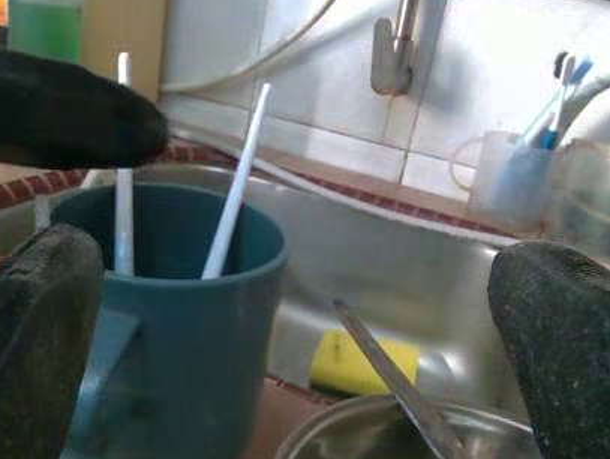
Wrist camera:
**What's the camera depth reading for the spot at x=104, y=362?**
14.4 cm

**What's the camera's distance to the spot at x=279, y=267?**
18.4 cm

**Taking the spot at x=456, y=321 as the reference, how far behind it is the spot at x=188, y=131 in depth?**
10.8 cm

**Could you figure out which of the spot at x=544, y=260 and the spot at x=129, y=12 is farther away?**
the spot at x=129, y=12

**If you measured straight from the spot at x=279, y=267 to the spot at x=129, y=12 with a ruler, what would you get?**
53.3 cm

**What depth would a depth sensor at the camera report for the spot at x=460, y=374?**
57.0 cm

